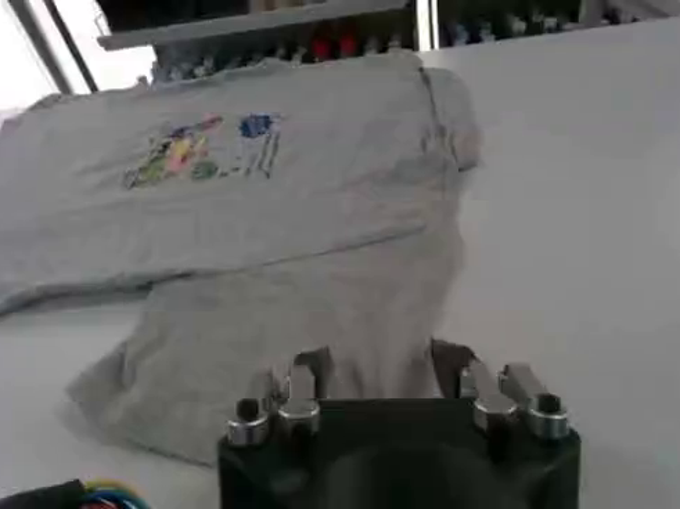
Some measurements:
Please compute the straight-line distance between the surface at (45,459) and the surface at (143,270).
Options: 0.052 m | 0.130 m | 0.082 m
0.130 m

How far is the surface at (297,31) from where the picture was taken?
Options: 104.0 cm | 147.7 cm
147.7 cm

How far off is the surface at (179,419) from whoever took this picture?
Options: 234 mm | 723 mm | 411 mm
234 mm

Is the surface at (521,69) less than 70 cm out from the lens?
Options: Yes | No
Yes

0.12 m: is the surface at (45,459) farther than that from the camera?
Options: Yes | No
Yes

